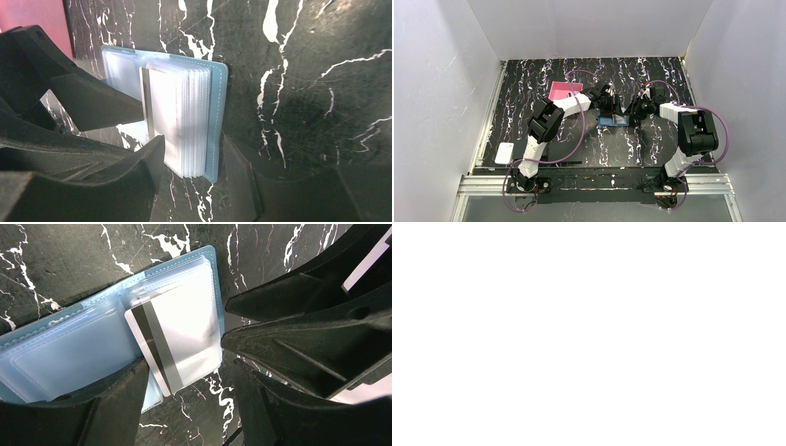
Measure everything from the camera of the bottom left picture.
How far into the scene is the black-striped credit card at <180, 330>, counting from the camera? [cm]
approximately 14.5cm
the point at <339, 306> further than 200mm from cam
no
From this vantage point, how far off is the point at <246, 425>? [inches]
approximately 4.4in
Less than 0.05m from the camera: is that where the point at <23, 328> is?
no
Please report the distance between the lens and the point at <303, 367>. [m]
approximately 0.141m
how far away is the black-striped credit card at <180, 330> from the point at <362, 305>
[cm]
approximately 10.7cm
